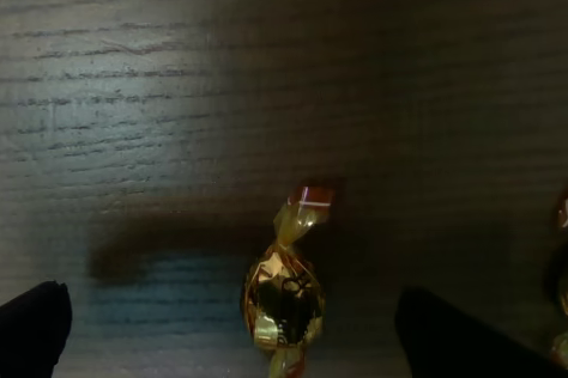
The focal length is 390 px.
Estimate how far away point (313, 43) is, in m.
0.093
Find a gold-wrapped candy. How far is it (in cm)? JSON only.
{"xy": [283, 298], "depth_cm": 9.4}
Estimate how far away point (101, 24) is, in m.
0.092
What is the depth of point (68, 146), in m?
0.098
